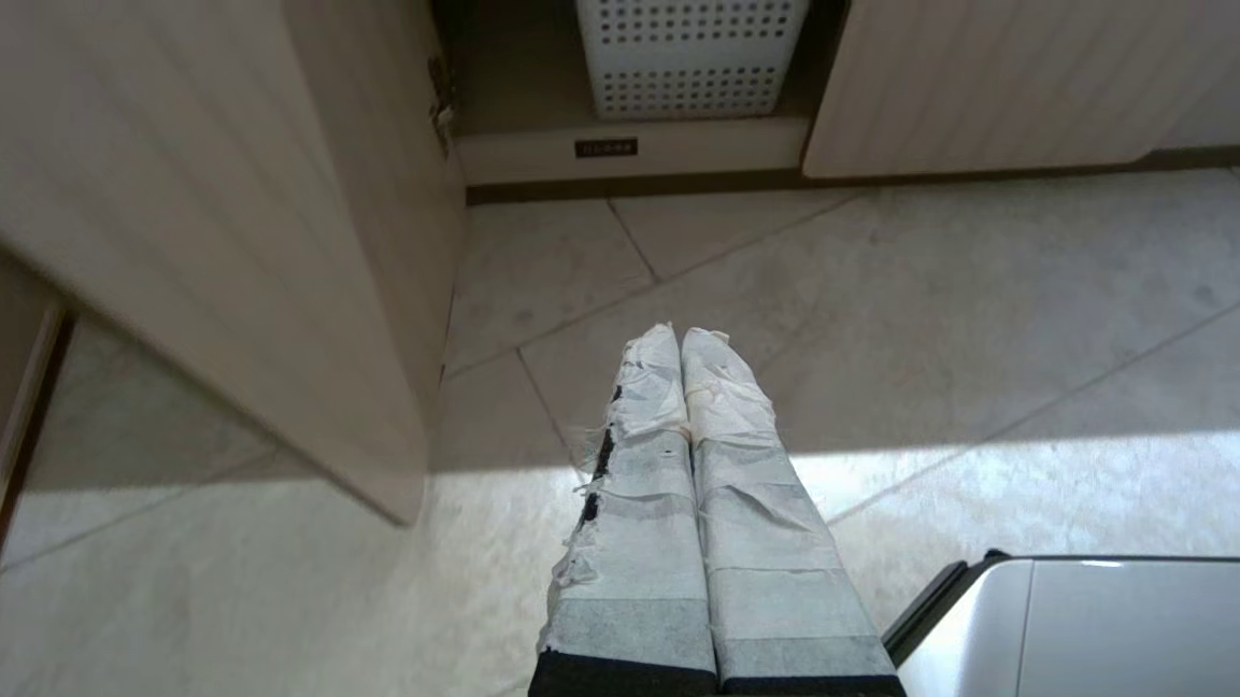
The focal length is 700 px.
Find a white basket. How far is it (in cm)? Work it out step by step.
Position in the image: (688, 57)
Edge pixels: (587, 60), (789, 60)
Apparent span = 789 - 587 = 202 px
Physical span ≈ 21.9 cm
Distance from the camera = focal length × physical span / apparent span = 700 × 21.9 / 202 = 75.9 cm
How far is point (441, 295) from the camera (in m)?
0.721
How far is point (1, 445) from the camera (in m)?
0.723
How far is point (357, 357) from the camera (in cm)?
52.1
